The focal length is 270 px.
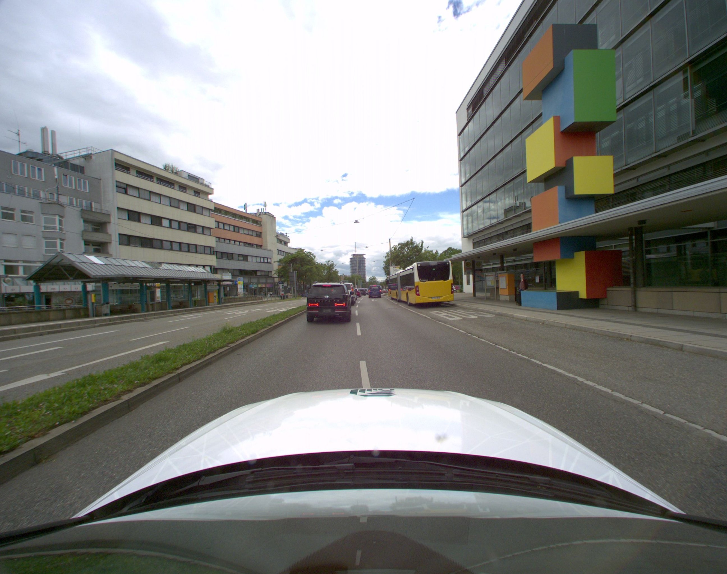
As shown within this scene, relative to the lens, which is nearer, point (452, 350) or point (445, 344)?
point (452, 350)

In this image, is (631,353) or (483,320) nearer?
(631,353)

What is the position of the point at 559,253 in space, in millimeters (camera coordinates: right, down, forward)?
(8535, -1396, 12180)

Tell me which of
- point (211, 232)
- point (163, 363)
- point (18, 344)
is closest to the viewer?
point (163, 363)

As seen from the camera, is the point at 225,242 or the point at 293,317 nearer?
the point at 293,317

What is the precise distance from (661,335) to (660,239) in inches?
565

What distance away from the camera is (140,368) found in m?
4.68

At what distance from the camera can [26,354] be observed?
7400mm

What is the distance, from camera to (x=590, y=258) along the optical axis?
1149 centimetres

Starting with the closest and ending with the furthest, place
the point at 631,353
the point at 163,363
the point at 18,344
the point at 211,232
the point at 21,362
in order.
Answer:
the point at 163,363
the point at 631,353
the point at 21,362
the point at 18,344
the point at 211,232

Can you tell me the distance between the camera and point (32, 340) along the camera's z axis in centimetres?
1070

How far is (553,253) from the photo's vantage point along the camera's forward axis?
41.0 ft

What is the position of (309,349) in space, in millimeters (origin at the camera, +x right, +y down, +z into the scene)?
(-1458, 1568, 6698)

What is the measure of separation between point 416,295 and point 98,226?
4840 cm

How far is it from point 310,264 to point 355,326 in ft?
212

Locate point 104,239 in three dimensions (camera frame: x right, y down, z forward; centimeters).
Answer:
(-3747, -636, 3854)

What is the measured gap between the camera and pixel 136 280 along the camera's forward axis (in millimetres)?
24251

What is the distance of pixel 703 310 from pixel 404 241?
29792 mm

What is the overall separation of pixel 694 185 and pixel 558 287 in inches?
260

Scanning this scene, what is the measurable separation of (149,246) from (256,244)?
34.9m

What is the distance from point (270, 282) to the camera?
3032 inches

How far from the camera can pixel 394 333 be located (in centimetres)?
888

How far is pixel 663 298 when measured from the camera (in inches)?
374
